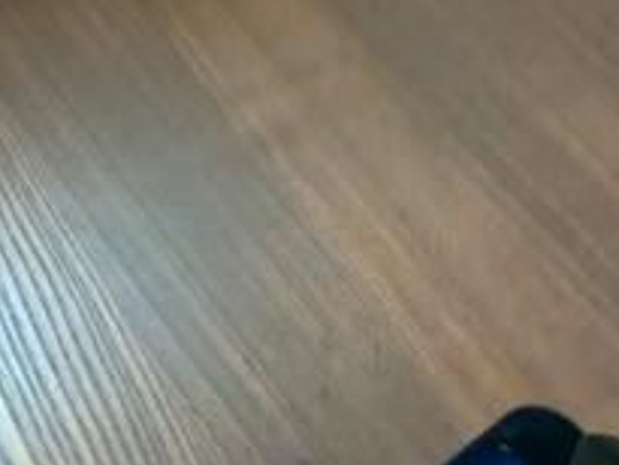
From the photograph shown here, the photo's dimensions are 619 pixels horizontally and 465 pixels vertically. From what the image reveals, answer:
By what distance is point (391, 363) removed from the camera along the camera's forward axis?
0.518 m

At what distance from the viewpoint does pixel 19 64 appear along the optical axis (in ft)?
1.729

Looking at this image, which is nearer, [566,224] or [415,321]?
[415,321]

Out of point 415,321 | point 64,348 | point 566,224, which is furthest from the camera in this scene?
point 566,224

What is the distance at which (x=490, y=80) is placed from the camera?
647 mm

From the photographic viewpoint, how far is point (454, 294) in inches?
21.79

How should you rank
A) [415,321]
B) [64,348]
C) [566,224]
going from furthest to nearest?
[566,224] → [415,321] → [64,348]

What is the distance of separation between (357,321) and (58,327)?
15.4 centimetres

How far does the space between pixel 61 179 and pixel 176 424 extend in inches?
5.48

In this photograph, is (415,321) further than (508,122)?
No

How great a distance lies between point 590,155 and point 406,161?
0.402 ft

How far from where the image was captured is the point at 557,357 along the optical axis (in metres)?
0.557

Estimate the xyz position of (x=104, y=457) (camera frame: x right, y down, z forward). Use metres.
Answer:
(-0.093, 0.101, 0.441)

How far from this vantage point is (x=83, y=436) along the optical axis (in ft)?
1.448

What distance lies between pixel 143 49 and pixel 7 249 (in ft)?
0.514

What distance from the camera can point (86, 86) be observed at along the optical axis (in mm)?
536

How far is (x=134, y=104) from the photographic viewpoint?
0.542 meters

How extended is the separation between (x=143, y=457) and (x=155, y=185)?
14.5 centimetres

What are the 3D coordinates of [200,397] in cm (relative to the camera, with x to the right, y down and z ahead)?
(-5.3, 7.7, 47.2)

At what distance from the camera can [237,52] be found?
58.6 cm

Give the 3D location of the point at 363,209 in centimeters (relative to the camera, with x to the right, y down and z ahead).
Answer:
(2.6, -1.3, 56.0)

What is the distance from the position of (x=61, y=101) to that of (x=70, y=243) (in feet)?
0.290
